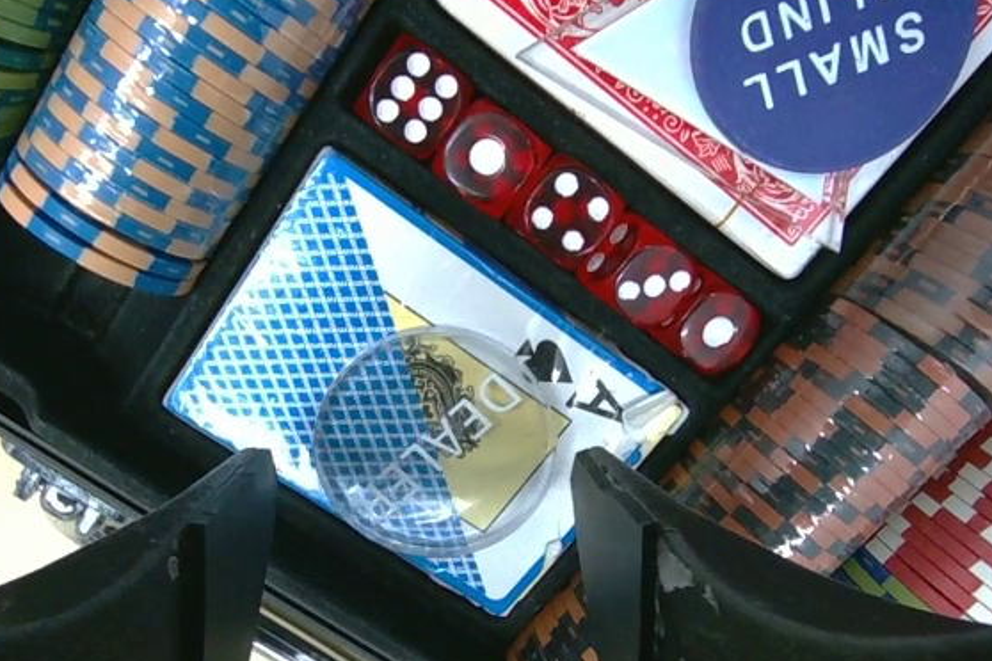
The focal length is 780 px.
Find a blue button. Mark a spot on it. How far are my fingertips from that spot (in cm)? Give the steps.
Where the fingertips would meet: pixel (423, 463), depth ≈ 15.0 cm
Blue button: pixel (834, 23), depth ≈ 13.2 cm
Ahead = object depth - fingertip depth = 13.2 - 15.0 = -1.8 cm
Right of the fingertips ≈ 7.1 cm
Down from the fingertips ≈ -7.7 cm
Straight-line distance = sqrt(ahead^2 + right^2 + down^2) = sqrt((-1.8)^2 + 7.1^2 + (-7.7)^2) = 10.6 cm
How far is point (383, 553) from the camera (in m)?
0.173
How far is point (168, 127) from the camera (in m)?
0.128
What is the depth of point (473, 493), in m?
0.167
